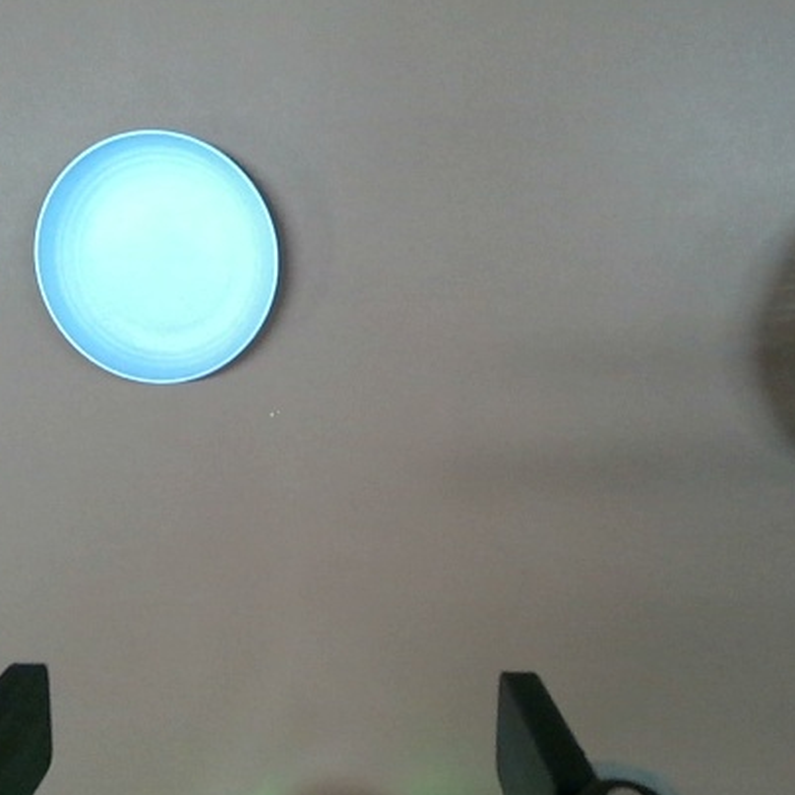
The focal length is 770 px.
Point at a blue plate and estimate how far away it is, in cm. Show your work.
Position in the image: (156, 239)
Endpoints: (157, 130), (157, 382)
Apparent size = 382 - 130 = 252 px
Real size: about 20.1 cm
Depth = focal length * real size / apparent size = 770 * 20.1 / 252 = 61.4 cm
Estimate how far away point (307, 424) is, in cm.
65.9
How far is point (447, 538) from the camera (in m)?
0.674
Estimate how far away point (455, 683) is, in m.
0.705
